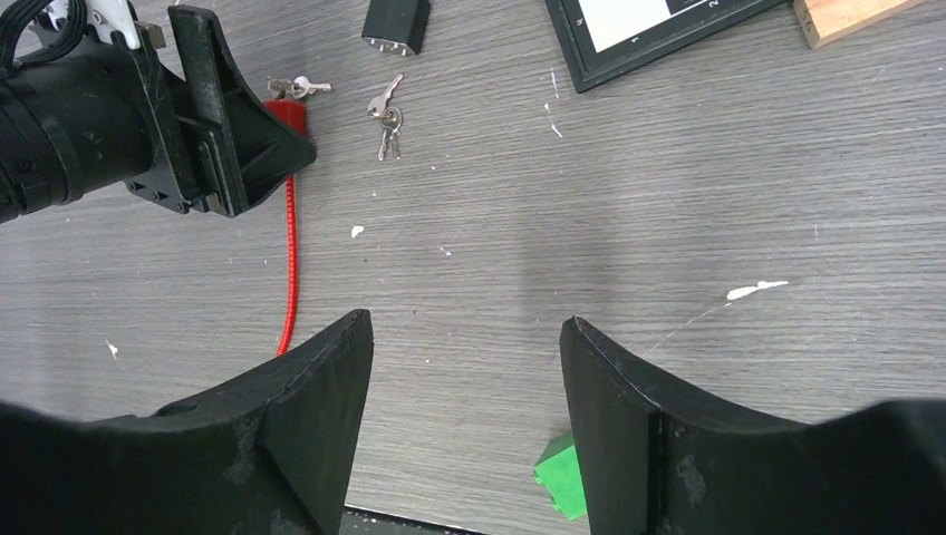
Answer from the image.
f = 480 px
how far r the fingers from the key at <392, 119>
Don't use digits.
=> One hundred ninety-six millimetres
